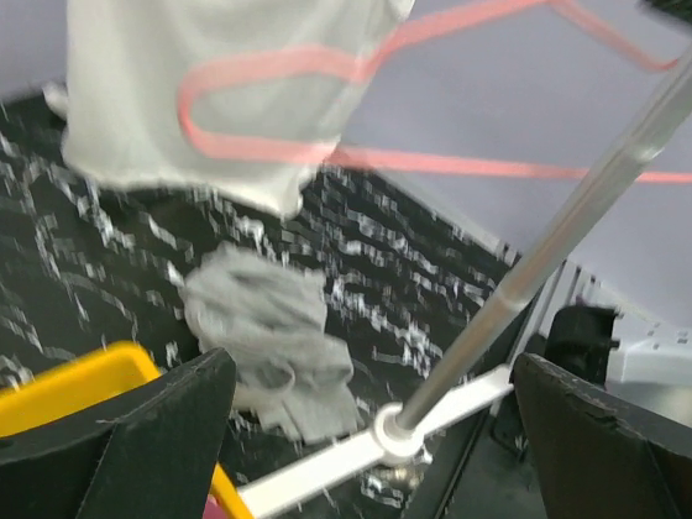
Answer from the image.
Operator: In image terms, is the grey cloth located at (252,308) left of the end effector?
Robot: yep
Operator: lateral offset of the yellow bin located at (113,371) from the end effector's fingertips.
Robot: left by 234 mm
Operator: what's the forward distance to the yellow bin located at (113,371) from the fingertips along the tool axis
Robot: 140 mm
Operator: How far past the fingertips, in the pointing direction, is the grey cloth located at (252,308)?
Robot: 211 mm
